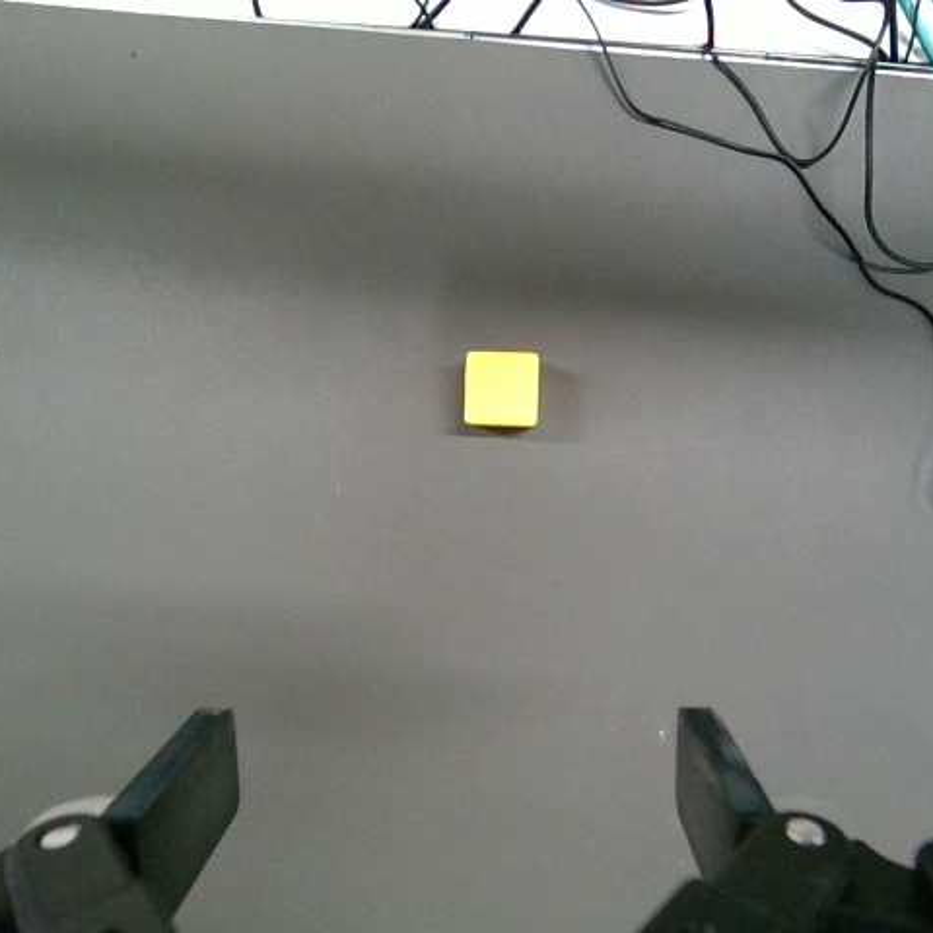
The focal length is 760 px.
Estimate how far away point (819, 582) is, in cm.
55.9
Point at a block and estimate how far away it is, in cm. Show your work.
Position in the image: (504, 389)
Edges: (502, 350), (502, 432)
Apparent size = 432 - 350 = 82 px
True size: about 5.6 cm
Depth = focal length * true size / apparent size = 760 * 5.6 / 82 = 51.9 cm
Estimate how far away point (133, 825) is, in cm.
11.5
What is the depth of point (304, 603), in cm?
57.3
